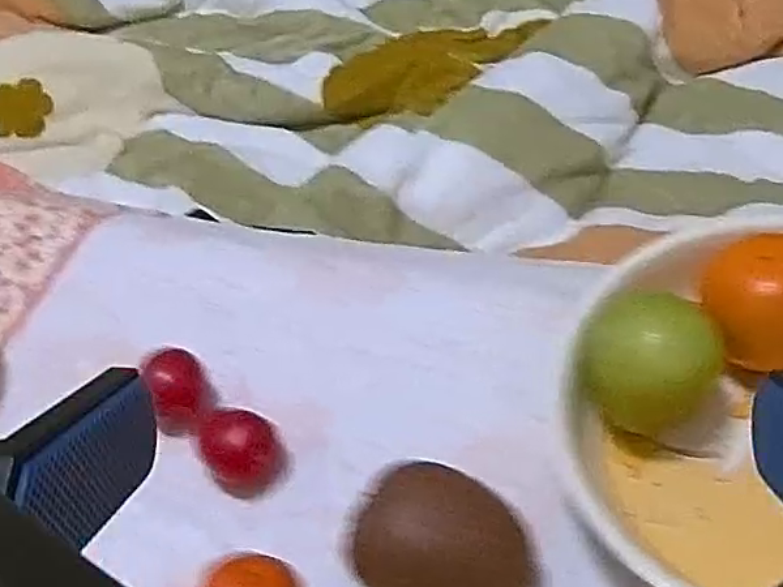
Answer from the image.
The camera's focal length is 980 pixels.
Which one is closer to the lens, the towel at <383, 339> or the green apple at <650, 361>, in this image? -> green apple
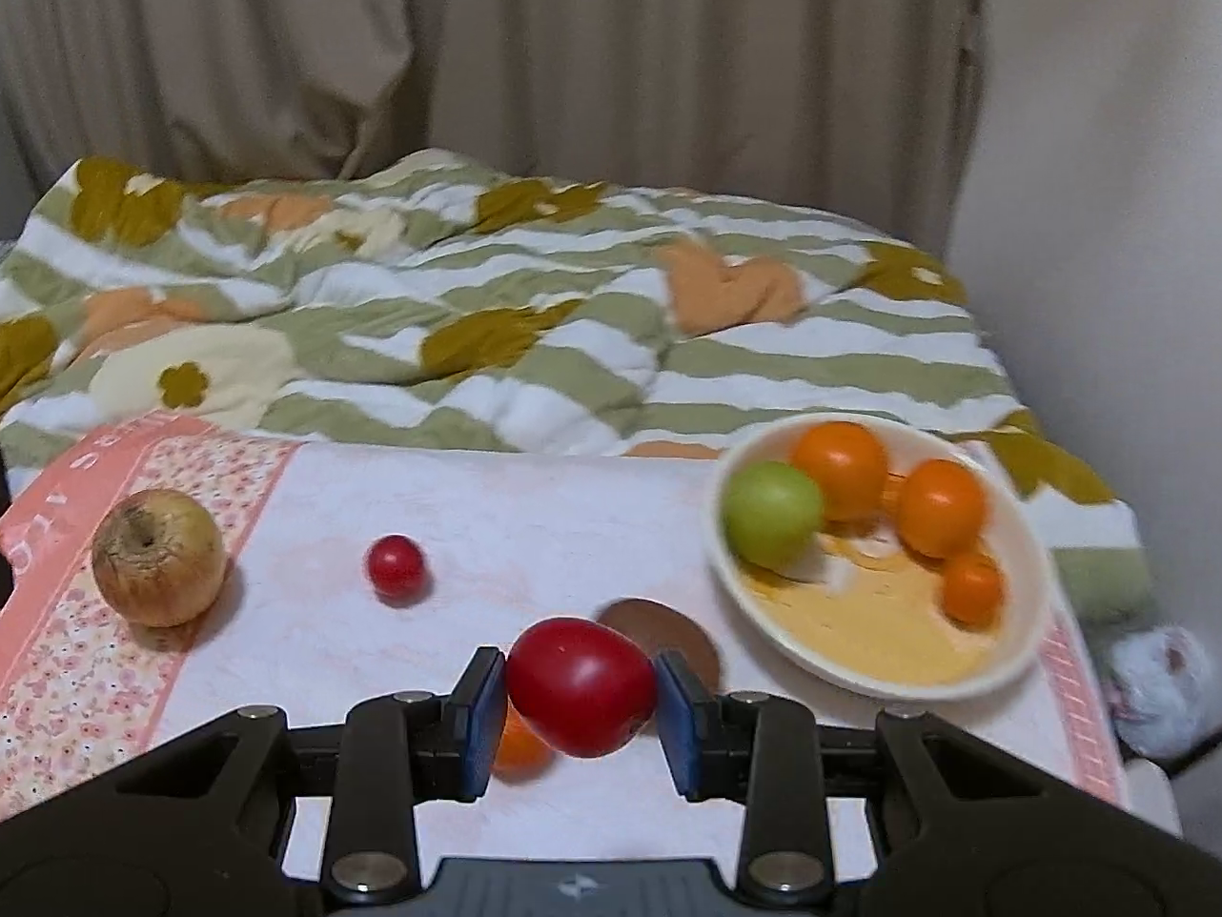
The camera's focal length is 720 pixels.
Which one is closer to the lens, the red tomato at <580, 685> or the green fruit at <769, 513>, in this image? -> red tomato
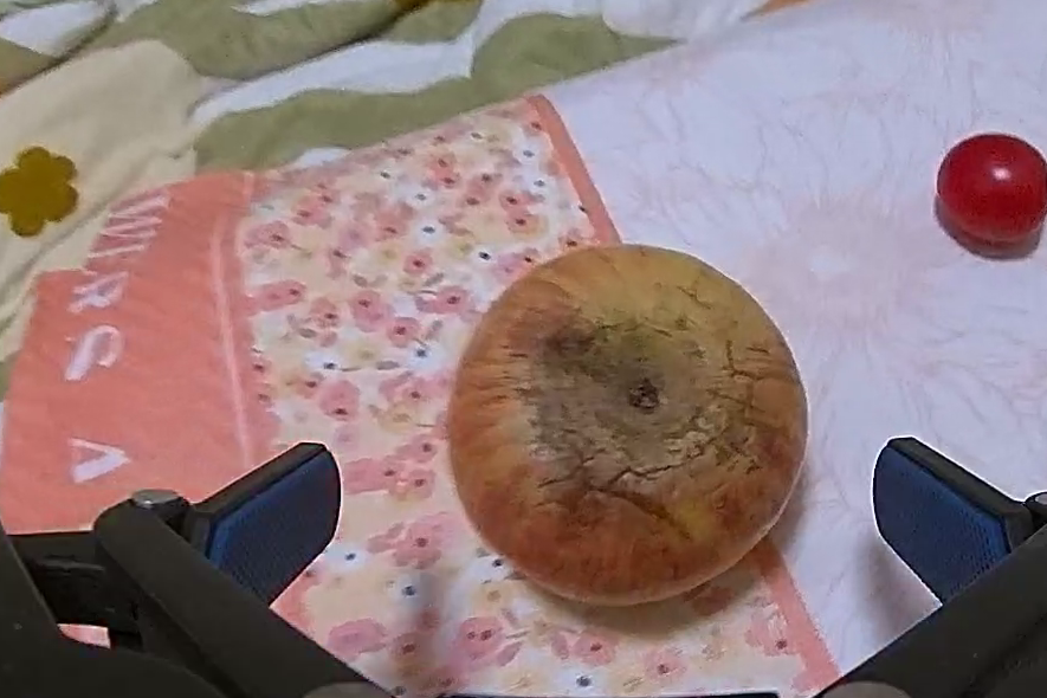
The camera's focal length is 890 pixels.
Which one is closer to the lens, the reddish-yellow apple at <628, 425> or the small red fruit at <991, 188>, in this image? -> reddish-yellow apple
